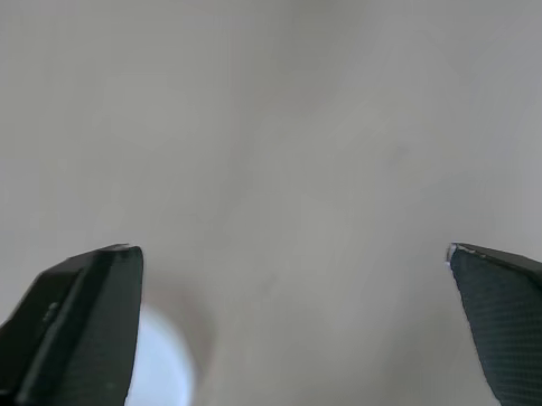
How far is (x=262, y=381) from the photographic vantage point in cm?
16.6

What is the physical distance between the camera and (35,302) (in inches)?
2.53

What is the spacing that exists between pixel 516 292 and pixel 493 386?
0.02 meters

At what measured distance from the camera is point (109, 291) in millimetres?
73

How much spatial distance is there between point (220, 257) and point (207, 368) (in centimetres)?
4.3

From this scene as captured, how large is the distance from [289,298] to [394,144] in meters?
0.07

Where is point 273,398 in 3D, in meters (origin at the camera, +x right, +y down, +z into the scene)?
(0.001, 0.076, 0.168)

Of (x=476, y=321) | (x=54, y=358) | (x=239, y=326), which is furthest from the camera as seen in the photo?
(x=239, y=326)

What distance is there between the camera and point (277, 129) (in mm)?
149

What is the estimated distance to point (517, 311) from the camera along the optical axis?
0.251ft

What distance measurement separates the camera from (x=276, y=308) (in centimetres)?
16.2

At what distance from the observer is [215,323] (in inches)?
6.23

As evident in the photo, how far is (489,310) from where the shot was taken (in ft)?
0.28

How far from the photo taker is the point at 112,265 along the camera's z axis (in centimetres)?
7.7

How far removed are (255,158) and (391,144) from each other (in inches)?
1.93

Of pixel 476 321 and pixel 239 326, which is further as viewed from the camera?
pixel 239 326

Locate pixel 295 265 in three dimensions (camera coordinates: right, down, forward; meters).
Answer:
(0.009, 0.023, 0.160)

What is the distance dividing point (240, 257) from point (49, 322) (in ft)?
0.32

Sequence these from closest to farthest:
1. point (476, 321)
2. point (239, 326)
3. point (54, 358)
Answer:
point (54, 358), point (476, 321), point (239, 326)

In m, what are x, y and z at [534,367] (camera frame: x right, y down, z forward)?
(0.043, 0.027, 0.071)

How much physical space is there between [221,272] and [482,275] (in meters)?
0.09

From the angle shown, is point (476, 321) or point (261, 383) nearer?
point (476, 321)
